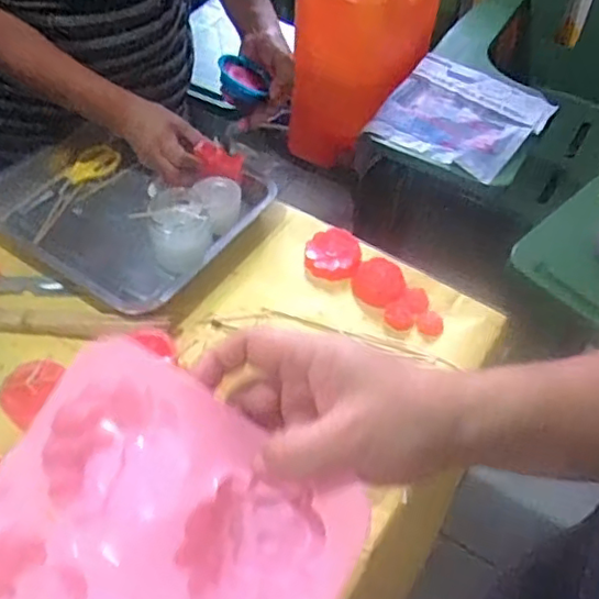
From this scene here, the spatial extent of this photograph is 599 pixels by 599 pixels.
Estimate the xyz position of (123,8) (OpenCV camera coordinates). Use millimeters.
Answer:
(-218, -363, 811)

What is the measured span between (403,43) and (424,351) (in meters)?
0.641

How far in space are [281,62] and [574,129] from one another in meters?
0.841

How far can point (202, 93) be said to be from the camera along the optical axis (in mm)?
1121

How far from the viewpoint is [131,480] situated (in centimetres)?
34.5

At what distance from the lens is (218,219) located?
79.6 centimetres

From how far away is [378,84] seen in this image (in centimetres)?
118.6

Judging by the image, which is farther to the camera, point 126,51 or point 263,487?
point 126,51

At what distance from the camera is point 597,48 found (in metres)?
1.408

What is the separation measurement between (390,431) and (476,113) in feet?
2.921

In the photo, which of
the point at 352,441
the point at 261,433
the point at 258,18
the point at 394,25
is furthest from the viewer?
the point at 394,25

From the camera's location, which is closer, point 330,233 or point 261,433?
point 261,433

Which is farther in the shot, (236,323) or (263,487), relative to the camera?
(236,323)

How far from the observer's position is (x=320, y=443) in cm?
29.5

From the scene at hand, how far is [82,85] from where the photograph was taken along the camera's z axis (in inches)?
30.40

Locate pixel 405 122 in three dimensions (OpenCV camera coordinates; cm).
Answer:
(17.2, -28.8, 104.6)

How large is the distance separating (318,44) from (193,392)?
0.948 m

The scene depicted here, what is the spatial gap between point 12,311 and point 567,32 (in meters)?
1.238

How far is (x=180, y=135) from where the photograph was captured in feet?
2.609

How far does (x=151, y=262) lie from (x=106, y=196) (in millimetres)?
127

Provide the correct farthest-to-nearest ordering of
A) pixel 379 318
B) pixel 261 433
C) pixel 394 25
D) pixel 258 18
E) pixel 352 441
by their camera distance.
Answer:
pixel 394 25 → pixel 258 18 → pixel 379 318 → pixel 261 433 → pixel 352 441

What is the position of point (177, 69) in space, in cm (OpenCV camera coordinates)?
(-18.4, -35.1, 99.3)

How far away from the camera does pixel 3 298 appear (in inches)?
29.40
